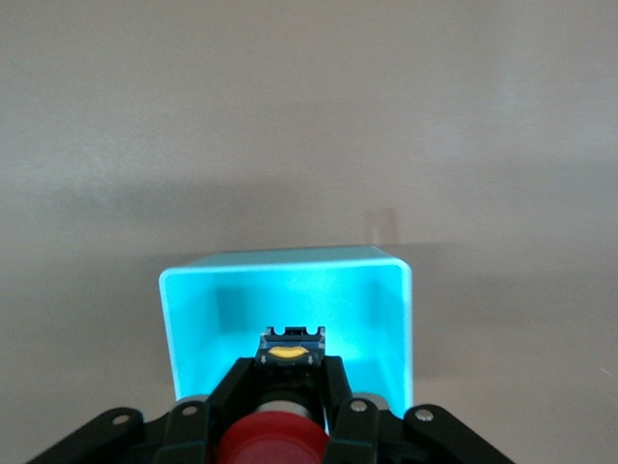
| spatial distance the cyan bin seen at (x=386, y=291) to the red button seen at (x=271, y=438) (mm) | 179 |
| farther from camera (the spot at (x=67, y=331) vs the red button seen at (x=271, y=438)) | spot at (x=67, y=331) |
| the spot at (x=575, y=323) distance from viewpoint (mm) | 286 |
